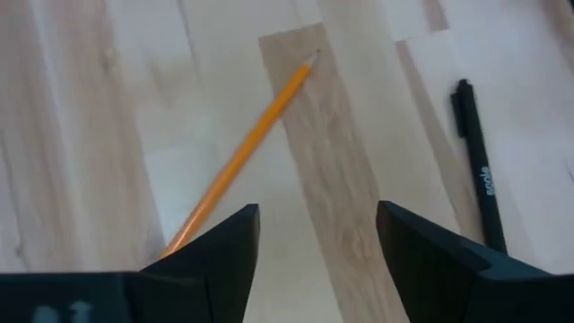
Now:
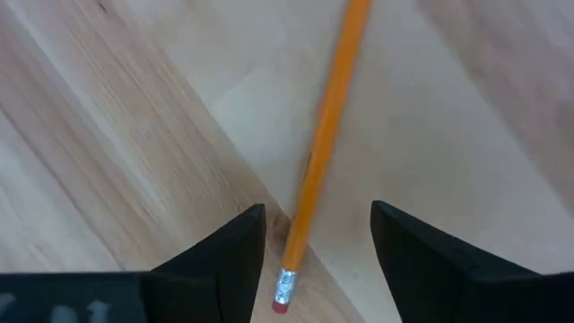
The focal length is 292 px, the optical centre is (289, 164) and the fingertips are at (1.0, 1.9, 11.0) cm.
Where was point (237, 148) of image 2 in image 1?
[152, 190]
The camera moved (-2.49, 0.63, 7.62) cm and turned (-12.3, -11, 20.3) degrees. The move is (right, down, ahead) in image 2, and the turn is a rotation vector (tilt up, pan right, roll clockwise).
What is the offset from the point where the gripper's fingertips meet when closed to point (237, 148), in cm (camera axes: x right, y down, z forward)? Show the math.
Match in image 1: (152, 190)
Lens distortion: small
Without the rotation = (152, 190) rotated by (12.3, 11, -20.3) degrees = (221, 162)
Parallax in x = 221 - 237 = -16 px
Pixels from centre = 221 - 289 = -68 px
Depth = (focal length * move right - pixels from centre * move ahead) / parallax = (292 * (-2.49) - (-68) * 7.62) / (-16) = (-727.08 - (-518.16)) / (-16) = -208.92 / (-16) = 13.1 cm
Right of the camera = (x - centre x) * depth / focal length = (237 - 289) * 13.1 / 292 = -2.3 cm
Down from the camera = (y - centre y) * depth / focal length = (148 - 164) * 13.1 / 292 = -0.7 cm
From the fingertips = (right, down, depth) - fingertips = (-2.3, -0.7, 13.1) - (1.0, 1.9, 11.0) = (-3.3, -2.6, 2.1) cm
Between the fingers? no
